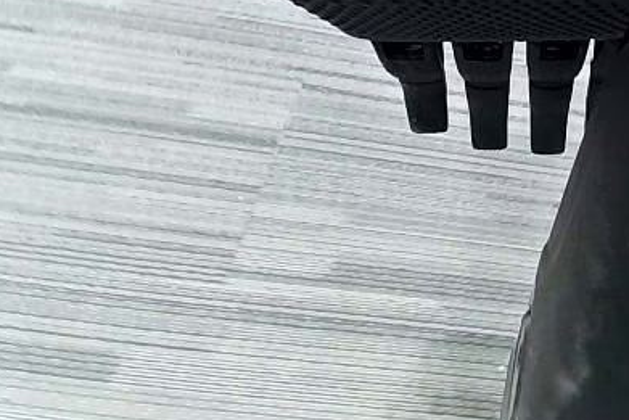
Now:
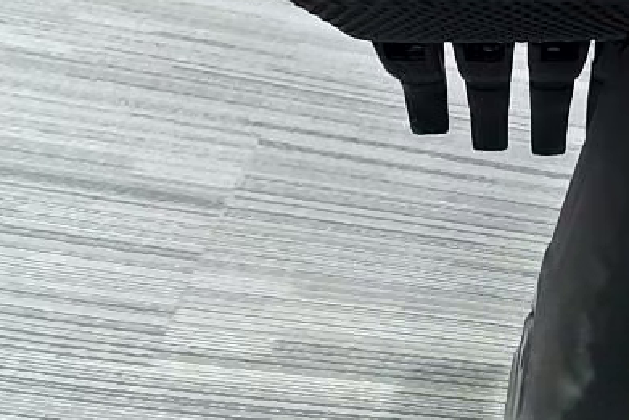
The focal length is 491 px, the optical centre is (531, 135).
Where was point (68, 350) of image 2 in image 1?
[150, 270]
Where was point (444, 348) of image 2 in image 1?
[483, 270]
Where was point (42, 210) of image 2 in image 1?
[114, 149]
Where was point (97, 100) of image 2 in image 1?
[152, 49]
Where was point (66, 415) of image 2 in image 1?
[154, 325]
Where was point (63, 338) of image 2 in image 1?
[145, 260]
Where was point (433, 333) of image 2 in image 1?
[472, 257]
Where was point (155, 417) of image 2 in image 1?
[232, 326]
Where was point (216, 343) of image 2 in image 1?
[281, 264]
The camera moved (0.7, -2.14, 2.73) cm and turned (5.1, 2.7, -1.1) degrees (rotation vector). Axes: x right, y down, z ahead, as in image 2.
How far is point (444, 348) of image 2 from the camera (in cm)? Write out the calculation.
Same point in image 1: (483, 270)
Lens distortion: small
Without the rotation = (483, 270) rotated by (-5.1, -2.7, 1.1) degrees = (455, 318)
Disparity in y = 318 - 348 = -30 px
Pixels from centre = 318 - 135 = 183 px
Depth = (focal length * move down - pixels from centre * move ahead) / disparity = (491 * (-2.14) - 183 * 2.73) / (-30) = (-1050.74 - 499.59) / (-30) = -1550.33 / (-30) = 51.7 cm
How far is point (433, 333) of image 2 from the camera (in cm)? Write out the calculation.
Same point in image 1: (472, 257)
Lens distortion: small
Without the rotation = (472, 257) rotated by (-5.1, -2.7, 1.1) degrees = (444, 304)
Disparity in y = 304 - 333 = -29 px
Pixels from centre = 304 - 135 = 169 px
Depth = (focal length * move down - pixels from centre * move ahead) / disparity = (491 * (-2.14) - 169 * 2.73) / (-29) = (-1050.74 - 461.37) / (-29) = -1512.11 / (-29) = 52.1 cm
